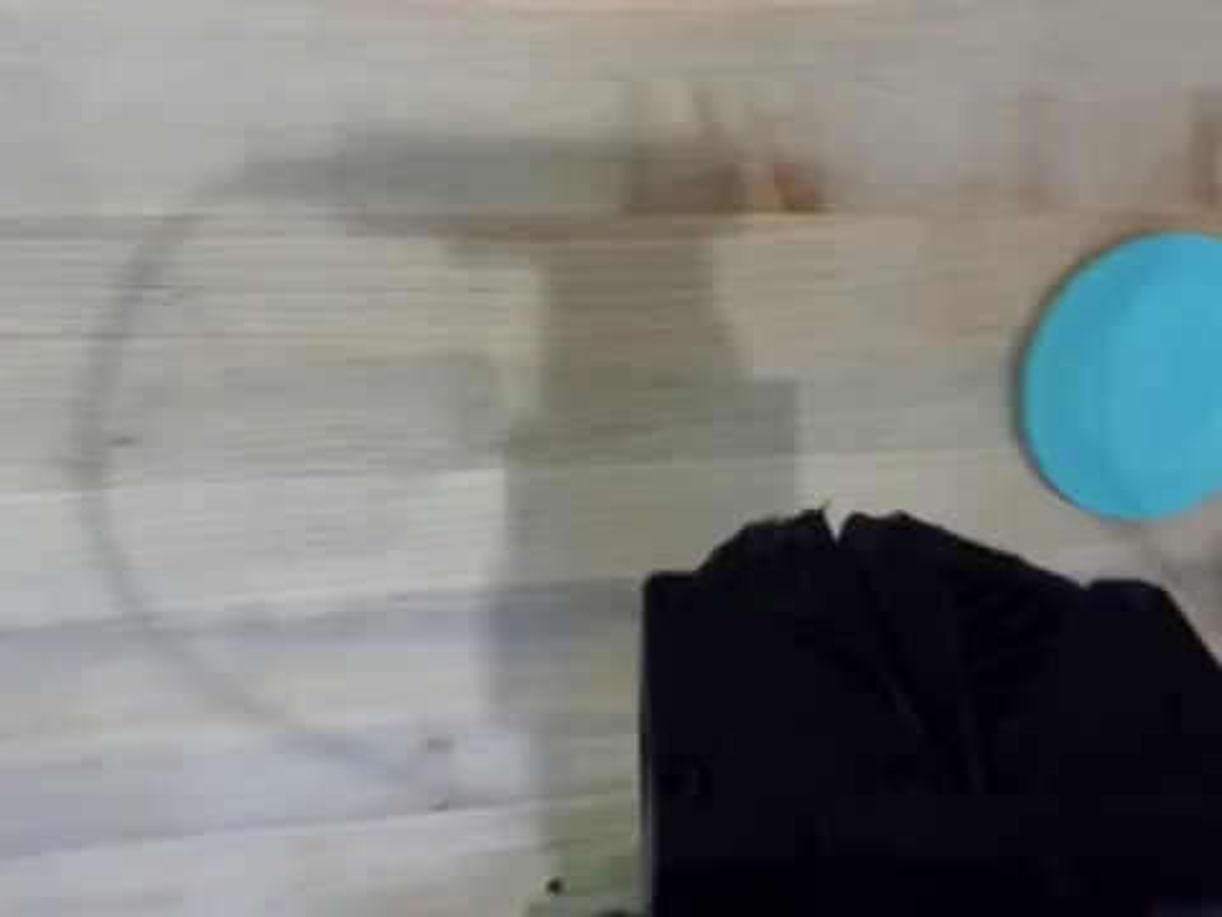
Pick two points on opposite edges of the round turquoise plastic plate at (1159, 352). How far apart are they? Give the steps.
Actual span: about 11.4 cm
Edge pixels: (1157, 235), (1157, 515)
Span in the image = 515 - 235 = 280 px
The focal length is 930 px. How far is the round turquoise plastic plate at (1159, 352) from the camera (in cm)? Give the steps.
Depth = focal length * actual span / span in the image = 930 * 11.4 / 280 = 37.9 cm
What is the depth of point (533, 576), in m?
0.36
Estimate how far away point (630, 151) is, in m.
0.33
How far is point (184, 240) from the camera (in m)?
0.31
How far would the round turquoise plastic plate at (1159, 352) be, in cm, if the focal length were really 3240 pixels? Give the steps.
Depth = focal length * actual span / span in the image = 3240 * 11.4 / 280 = 131.9 cm
